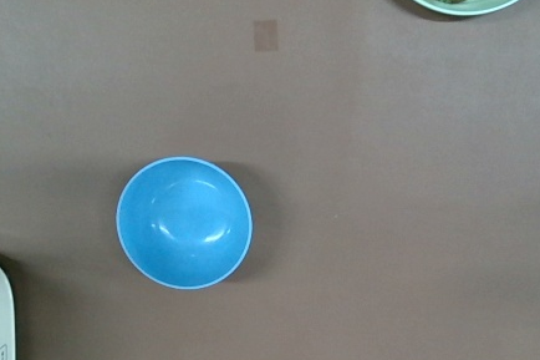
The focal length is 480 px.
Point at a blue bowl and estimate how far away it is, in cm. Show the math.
Position in the image: (184, 219)
Endpoints: (117, 222), (251, 222)
Size in the image = 251 - 117 = 134 px
Real size ≈ 13.5 cm
Distance from the camera = focal length × real size / size in the image = 480 × 13.5 / 134 = 48.4 cm
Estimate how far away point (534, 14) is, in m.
0.482
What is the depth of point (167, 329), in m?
0.564
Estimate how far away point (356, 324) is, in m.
0.558
